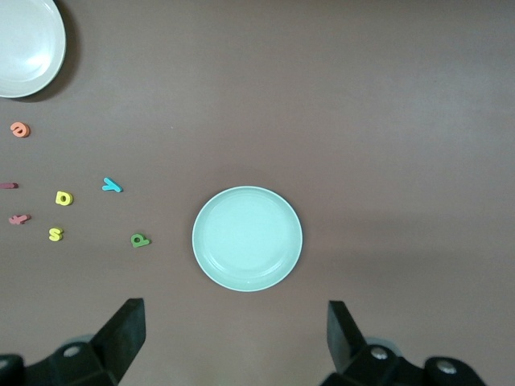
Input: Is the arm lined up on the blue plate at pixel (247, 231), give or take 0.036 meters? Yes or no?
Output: No.
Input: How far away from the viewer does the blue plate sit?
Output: Approximately 0.580 meters.
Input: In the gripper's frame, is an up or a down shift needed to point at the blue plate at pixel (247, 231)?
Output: Down.
